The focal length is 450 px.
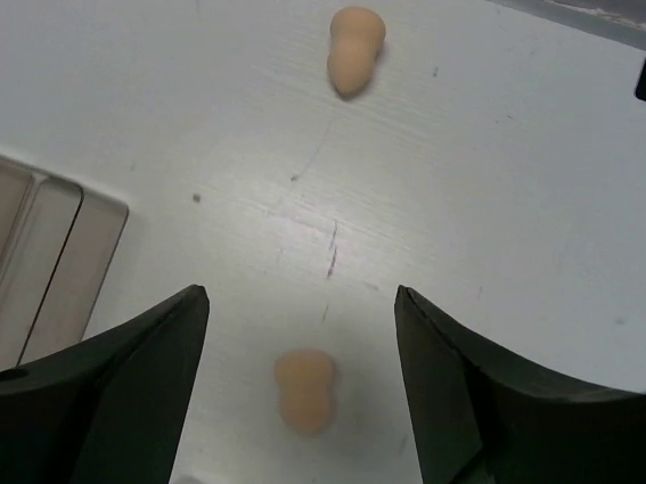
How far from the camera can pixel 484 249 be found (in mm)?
318

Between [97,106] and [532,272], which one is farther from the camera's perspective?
[97,106]

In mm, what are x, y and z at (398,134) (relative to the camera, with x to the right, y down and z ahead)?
(55, -79, 329)

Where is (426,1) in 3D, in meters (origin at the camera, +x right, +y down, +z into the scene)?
(0.079, -0.183, 0.339)

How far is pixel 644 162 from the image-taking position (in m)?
0.32

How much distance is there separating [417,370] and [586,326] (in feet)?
0.81

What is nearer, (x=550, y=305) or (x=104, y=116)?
(x=550, y=305)

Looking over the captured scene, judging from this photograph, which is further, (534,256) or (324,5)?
(324,5)

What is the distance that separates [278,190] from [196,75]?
0.364 feet

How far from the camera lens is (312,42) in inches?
13.36

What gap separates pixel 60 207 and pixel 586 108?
1.303 ft

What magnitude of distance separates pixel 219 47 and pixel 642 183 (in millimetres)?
327

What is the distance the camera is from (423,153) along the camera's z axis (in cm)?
32.7

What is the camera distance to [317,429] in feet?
0.95

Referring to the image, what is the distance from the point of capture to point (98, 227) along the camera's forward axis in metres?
0.33

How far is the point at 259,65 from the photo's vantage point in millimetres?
339

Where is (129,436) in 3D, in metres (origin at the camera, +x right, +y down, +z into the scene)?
(-0.040, 0.040, 0.091)

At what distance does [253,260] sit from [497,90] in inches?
8.60

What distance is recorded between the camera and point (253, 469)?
0.31m

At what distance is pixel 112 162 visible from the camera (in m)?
0.34

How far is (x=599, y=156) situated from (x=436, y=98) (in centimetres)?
12.4
